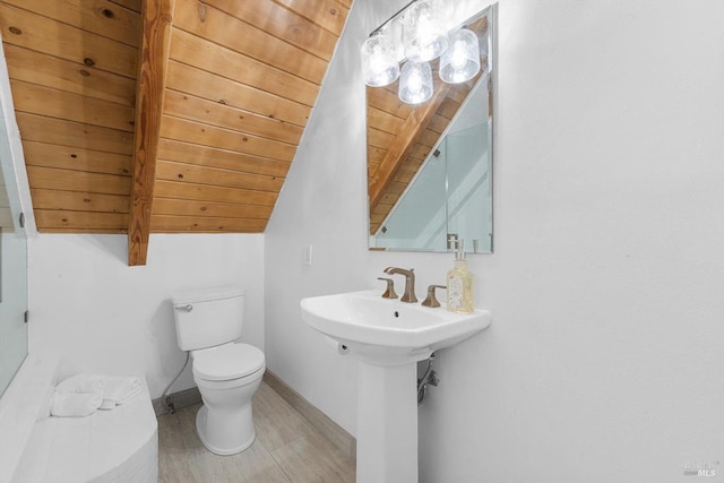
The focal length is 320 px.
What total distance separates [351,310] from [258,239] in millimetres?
1416

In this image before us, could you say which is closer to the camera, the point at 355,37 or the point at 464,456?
the point at 464,456

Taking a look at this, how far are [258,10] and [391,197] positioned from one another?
1.03 m

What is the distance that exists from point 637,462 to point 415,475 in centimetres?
67

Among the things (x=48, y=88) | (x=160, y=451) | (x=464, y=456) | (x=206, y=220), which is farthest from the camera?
(x=206, y=220)

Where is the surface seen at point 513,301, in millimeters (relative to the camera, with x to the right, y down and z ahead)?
(462, 183, 968)

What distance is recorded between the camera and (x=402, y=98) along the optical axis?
4.37 ft

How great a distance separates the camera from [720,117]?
646mm

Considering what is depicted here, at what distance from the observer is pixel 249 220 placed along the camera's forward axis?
7.61 feet

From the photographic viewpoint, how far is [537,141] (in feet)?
2.99

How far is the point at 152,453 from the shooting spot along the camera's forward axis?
1.32m

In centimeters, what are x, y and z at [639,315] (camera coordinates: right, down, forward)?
(65, 17, 74)

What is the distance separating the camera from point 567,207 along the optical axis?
85cm

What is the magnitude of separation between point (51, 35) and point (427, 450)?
2.17 metres

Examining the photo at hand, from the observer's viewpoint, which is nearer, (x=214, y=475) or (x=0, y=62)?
(x=0, y=62)

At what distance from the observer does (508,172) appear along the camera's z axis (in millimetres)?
979

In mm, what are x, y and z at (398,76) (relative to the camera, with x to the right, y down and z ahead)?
(154, -690, 1322)

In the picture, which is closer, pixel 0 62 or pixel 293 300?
pixel 0 62

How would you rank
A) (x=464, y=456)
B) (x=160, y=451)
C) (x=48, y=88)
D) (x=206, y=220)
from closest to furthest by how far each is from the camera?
(x=464, y=456) < (x=48, y=88) < (x=160, y=451) < (x=206, y=220)

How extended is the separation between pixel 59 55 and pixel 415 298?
1.72 m

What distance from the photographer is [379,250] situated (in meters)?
1.44

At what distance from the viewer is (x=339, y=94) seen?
1688mm

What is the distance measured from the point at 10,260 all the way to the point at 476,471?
2.08 meters
